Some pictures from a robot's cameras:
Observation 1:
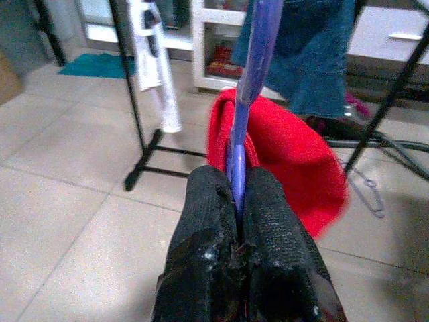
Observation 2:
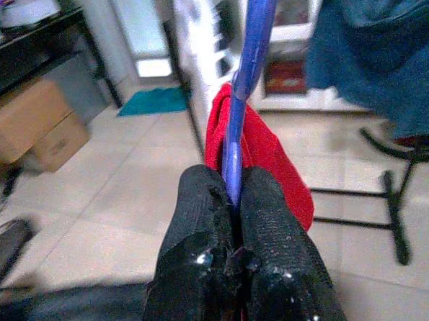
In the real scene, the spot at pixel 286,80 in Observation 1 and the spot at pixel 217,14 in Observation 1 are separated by 25 in, point to point.
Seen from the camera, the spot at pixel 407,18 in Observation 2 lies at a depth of 21 in.
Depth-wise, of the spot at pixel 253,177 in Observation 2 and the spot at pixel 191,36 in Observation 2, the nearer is the spot at pixel 253,177 in Observation 2.
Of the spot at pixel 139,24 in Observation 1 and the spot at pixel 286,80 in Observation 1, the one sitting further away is the spot at pixel 286,80 in Observation 1.
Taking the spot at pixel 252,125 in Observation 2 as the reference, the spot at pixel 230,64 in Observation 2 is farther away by 21 in.
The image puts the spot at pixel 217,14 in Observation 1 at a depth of 48 in.
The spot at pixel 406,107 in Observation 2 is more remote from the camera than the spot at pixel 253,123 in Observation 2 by 20 in.
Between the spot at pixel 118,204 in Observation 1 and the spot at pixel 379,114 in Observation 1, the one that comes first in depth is the spot at pixel 379,114 in Observation 1.
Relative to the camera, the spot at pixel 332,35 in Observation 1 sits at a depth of 23 in.
